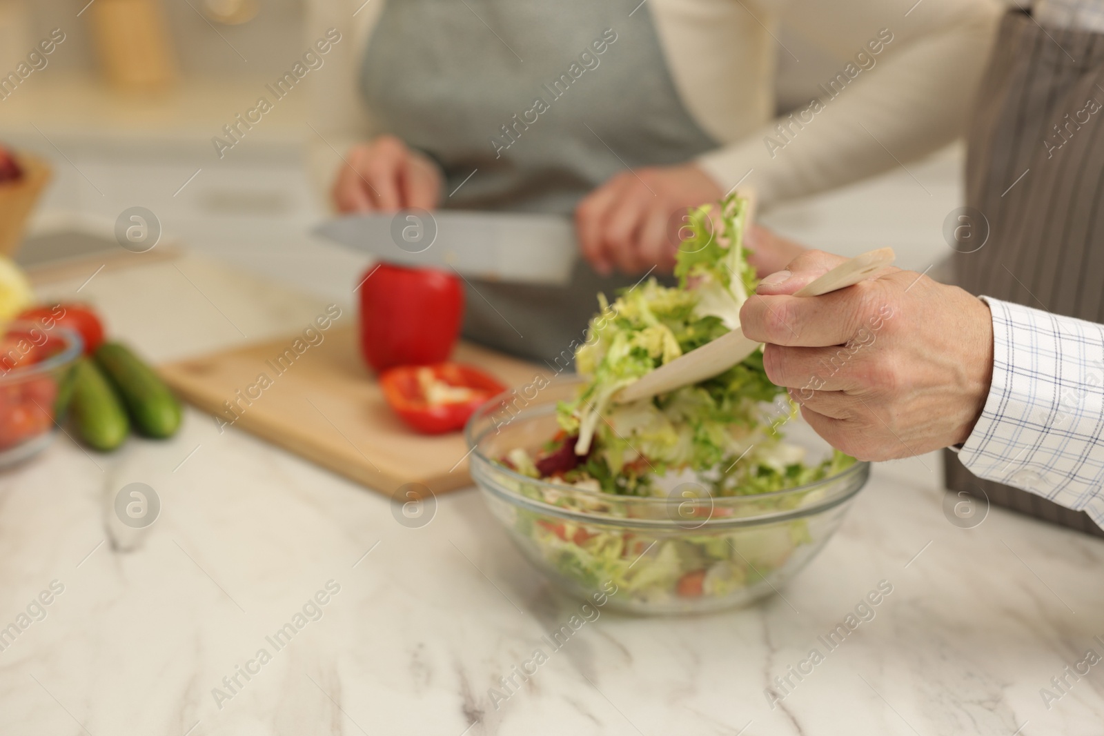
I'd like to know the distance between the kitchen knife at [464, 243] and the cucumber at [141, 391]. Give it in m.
approx. 0.275 m
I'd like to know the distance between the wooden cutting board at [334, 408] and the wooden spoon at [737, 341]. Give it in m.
approx. 0.427 m
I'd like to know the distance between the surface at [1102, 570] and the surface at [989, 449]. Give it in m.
approx. 0.183 m
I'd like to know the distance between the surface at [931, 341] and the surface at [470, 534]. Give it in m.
approx. 0.343 m
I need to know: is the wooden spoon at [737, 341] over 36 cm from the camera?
yes
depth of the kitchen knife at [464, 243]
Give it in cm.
approx. 120.6 cm
